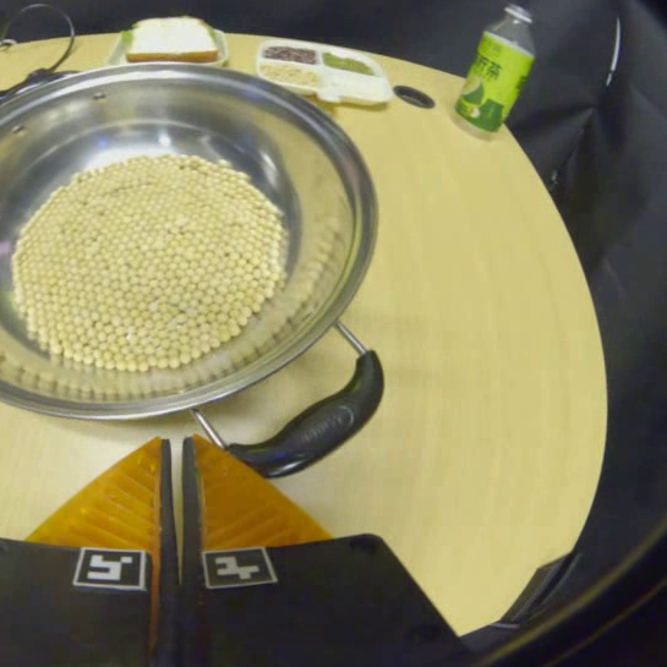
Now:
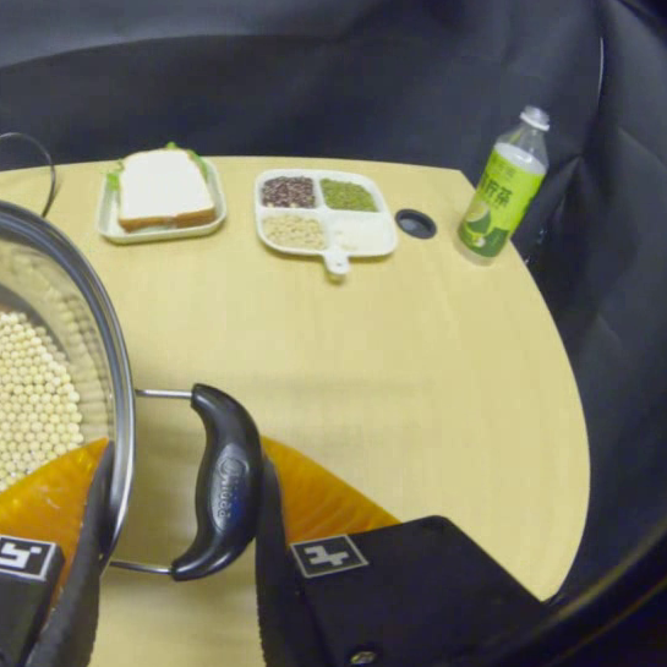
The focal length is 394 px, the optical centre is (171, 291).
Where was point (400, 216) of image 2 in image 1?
[399, 89]
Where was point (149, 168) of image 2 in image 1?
[161, 27]
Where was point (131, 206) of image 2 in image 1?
[139, 46]
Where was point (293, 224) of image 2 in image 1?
[290, 72]
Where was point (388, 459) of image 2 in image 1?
[376, 260]
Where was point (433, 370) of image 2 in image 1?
[424, 196]
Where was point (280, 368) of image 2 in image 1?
hidden
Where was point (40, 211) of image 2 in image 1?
[56, 65]
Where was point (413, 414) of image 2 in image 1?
[402, 226]
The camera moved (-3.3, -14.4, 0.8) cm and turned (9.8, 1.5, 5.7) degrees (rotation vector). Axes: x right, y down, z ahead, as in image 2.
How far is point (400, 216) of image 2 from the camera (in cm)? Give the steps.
Match in image 1: (399, 89)
Lens distortion: too large to triangulate
Depth by eye ≈ 42.4 cm
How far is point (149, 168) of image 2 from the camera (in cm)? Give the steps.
Match in image 1: (161, 27)
Lens distortion: too large to triangulate
Depth by eye ≈ 47.3 cm
